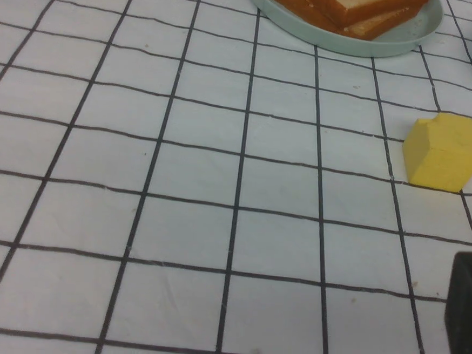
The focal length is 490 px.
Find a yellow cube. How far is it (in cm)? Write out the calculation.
Pixel: (442, 151)
Edges: (436, 189), (450, 114)
Span in the image = √((450 − 436)² + (189 − 114)²) = 76 px
Physical span ≈ 4.8 cm
Depth = focal length × physical span ÷ span in the image = 490 × 4.8 ÷ 76 = 30.9 cm
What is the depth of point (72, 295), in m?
0.199
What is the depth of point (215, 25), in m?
0.361
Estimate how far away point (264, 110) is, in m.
0.310
